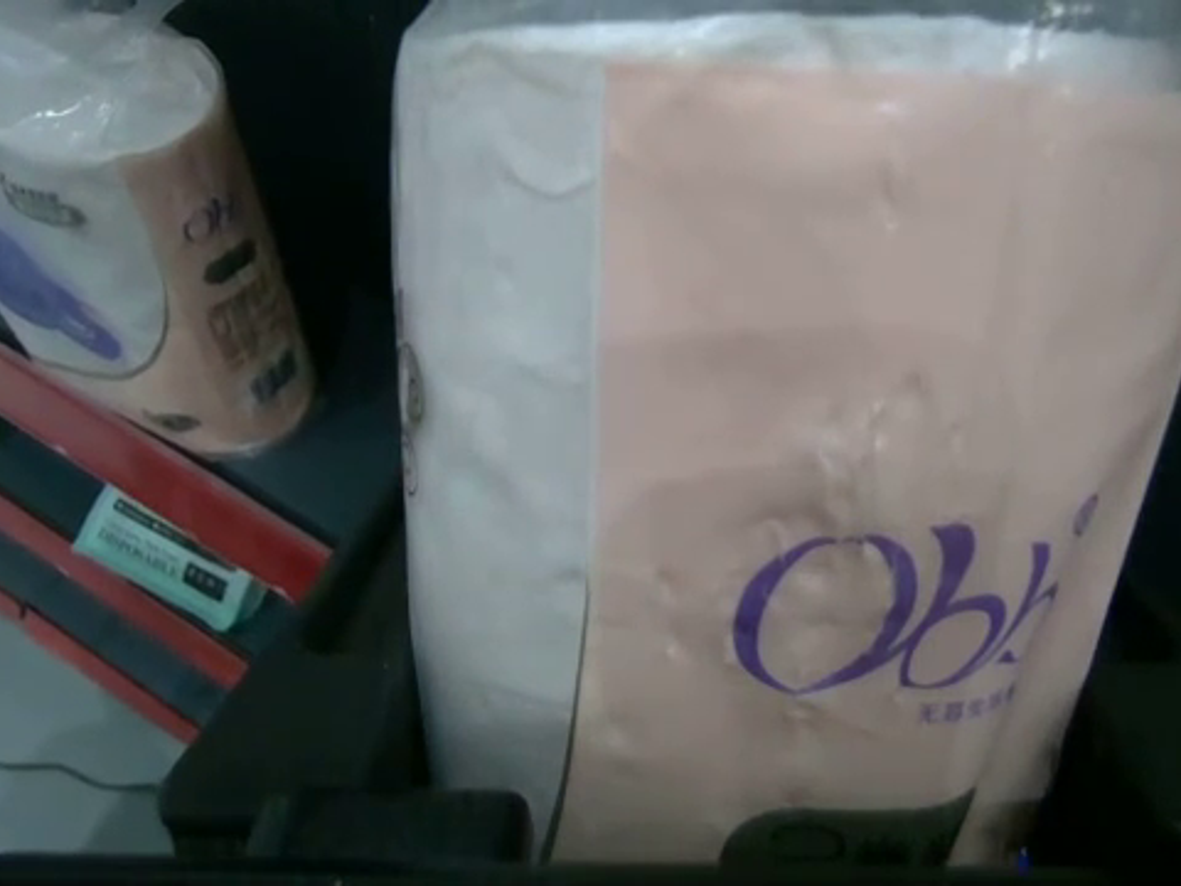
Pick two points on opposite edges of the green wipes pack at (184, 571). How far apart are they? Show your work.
True size ≈ 17.2 cm
Endpoints: (90, 517), (252, 610)
Size in the image = √((252 - 90)² + (610 - 517)²) = 187 px
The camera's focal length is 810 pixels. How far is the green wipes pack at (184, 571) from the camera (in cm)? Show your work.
Depth = focal length × true size / size in the image = 810 × 17.2 / 187 = 74.5 cm
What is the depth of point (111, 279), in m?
0.30
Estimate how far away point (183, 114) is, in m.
0.27
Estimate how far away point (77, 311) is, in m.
0.33
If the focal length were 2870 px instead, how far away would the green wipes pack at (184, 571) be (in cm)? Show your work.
Depth = focal length × true size / size in the image = 2870 × 17.2 / 187 = 264.0 cm
